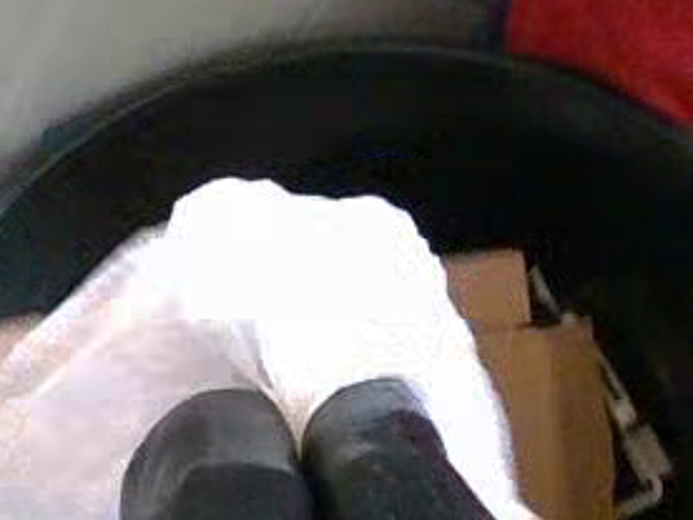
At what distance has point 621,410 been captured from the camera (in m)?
0.394

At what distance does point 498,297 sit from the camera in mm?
387

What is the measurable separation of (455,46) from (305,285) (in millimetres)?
276

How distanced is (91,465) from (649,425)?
0.308 m

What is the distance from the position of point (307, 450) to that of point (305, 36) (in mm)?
362

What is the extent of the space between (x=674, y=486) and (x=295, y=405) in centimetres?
31.2

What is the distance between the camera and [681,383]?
1.201ft

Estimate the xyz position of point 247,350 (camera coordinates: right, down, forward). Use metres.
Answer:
(-0.011, 0.010, 0.107)

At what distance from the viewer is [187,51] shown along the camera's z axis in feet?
1.290

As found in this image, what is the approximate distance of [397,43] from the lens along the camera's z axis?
1.243 feet

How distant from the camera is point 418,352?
0.370 feet

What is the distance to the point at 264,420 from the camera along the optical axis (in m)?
0.087

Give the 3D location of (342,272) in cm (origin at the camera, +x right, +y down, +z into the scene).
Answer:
(-0.1, 0.2, 11.7)

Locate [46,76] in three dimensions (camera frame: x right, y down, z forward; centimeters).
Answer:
(-10.8, -6.5, 36.0)

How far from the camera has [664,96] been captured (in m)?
0.355

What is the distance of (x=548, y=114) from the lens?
14.47 inches
